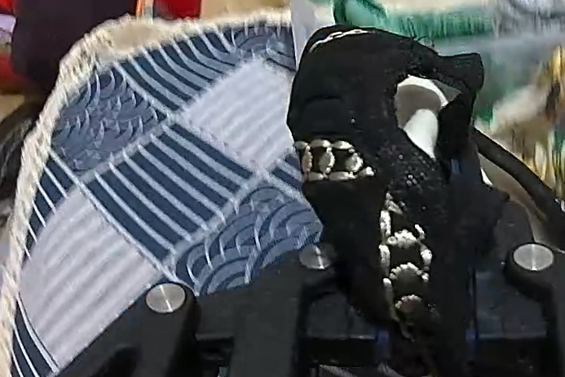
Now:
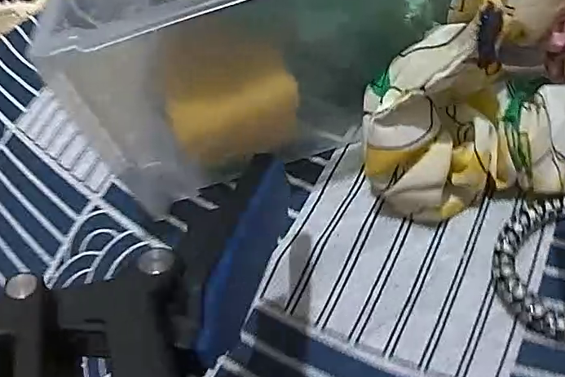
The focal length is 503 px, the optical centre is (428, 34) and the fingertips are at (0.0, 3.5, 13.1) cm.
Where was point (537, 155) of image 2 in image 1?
out of view
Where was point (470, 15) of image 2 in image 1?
[544, 86]
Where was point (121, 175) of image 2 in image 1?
[286, 160]
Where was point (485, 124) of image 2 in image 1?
[541, 150]
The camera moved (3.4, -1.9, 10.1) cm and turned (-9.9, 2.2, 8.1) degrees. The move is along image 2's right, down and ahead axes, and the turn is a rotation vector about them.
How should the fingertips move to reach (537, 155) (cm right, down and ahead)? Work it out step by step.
Same point in image 1: out of view, so can't triangulate
Estimated depth ≈ 14.0 cm
Right of the camera ≈ 3.2 cm
Down from the camera ≈ 3.5 cm
Offset = (right, down, depth) - fingertips = (3.2, 3.5, 14.0) - (0.0, 3.5, 13.1) = (3.2, 0.0, 0.9) cm
If I closed now, would that point be between the fingertips? maybe
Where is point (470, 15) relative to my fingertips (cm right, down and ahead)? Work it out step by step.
Same point in image 1: (544, 86)
Lens distortion: too large to triangulate
Estimated depth ≈ 13.0 cm
Right of the camera = (x - centre x) * depth / focal length = (470 - 428) * 13.0 / 503 = 1.1 cm
Down from the camera = (y - centre y) * depth / focal length = (15 - 34) * 13.0 / 503 = -0.5 cm
Offset = (right, down, depth) - fingertips = (1.1, -0.5, 13.0) - (0.0, 3.5, 13.1) = (1.1, -4.0, -0.1) cm
If I closed now, would that point be between the fingertips? no
